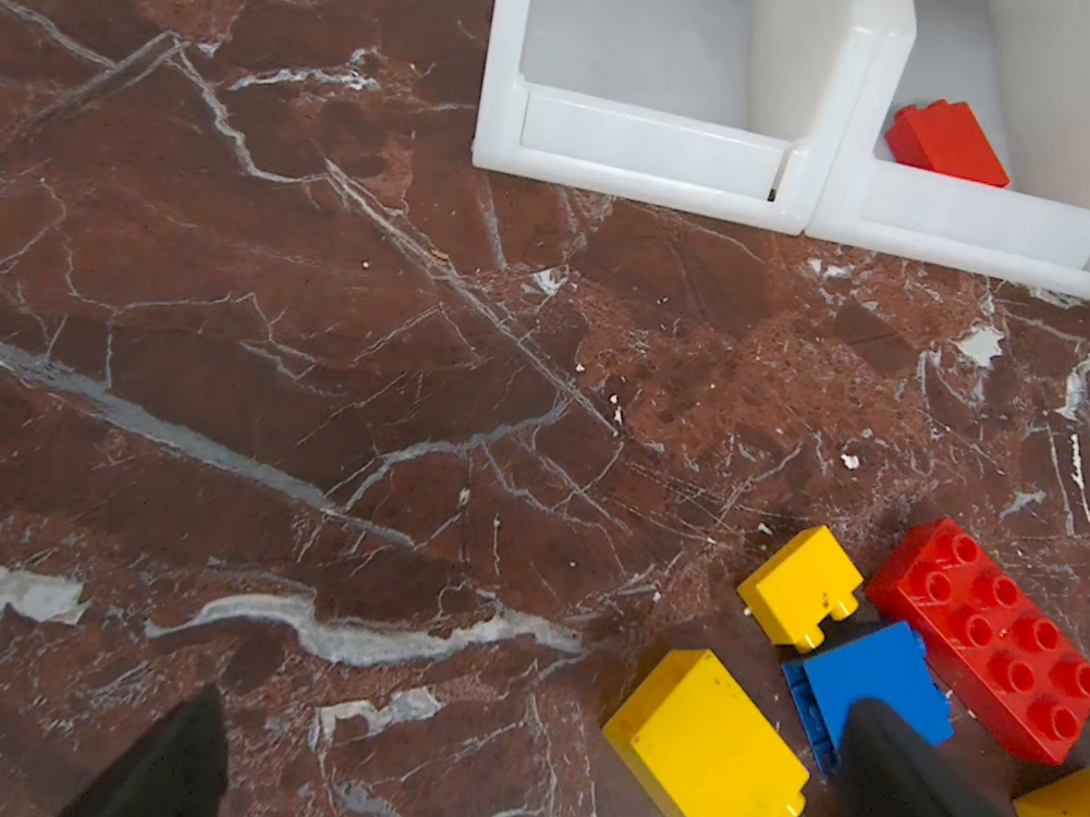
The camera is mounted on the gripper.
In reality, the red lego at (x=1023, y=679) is 4 cm wide.
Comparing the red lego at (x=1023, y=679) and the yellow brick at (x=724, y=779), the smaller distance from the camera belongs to the yellow brick.
